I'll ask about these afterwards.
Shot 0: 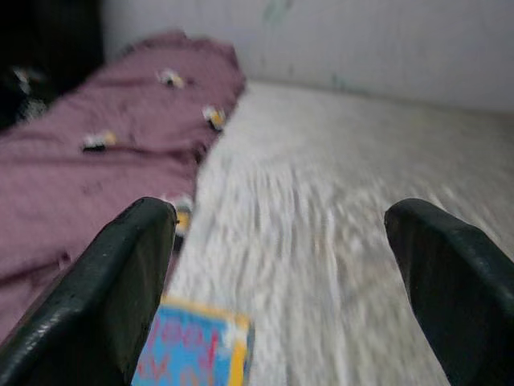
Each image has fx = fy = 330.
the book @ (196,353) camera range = 38cm
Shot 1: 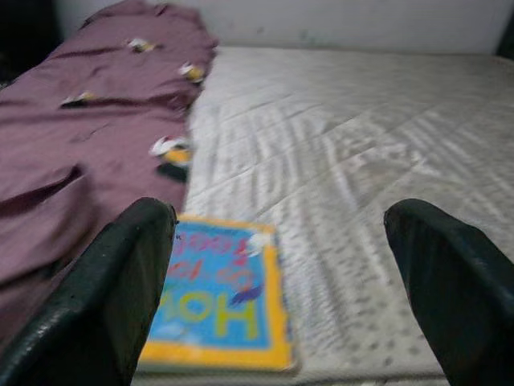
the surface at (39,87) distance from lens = 78cm
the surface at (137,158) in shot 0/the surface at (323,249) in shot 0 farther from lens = The surface at (137,158) in shot 0
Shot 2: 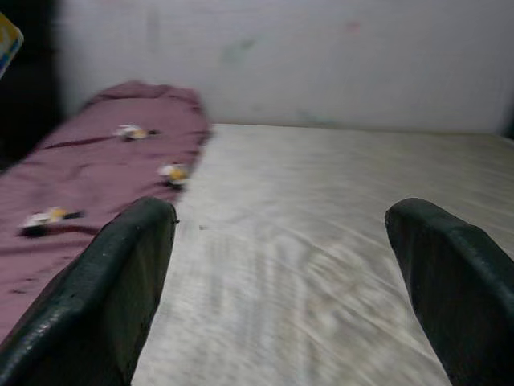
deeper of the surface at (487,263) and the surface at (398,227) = The surface at (398,227)
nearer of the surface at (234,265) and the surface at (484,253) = The surface at (484,253)
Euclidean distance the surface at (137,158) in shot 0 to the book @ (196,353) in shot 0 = 43cm
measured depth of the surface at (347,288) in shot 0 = 50cm
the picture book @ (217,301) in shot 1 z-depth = 32cm
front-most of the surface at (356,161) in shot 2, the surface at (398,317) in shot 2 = The surface at (398,317) in shot 2
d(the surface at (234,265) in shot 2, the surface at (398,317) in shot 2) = 29cm
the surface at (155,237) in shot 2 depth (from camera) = 8cm
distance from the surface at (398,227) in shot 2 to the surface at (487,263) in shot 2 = 3cm
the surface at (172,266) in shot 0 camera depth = 49cm
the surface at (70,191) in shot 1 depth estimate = 30cm
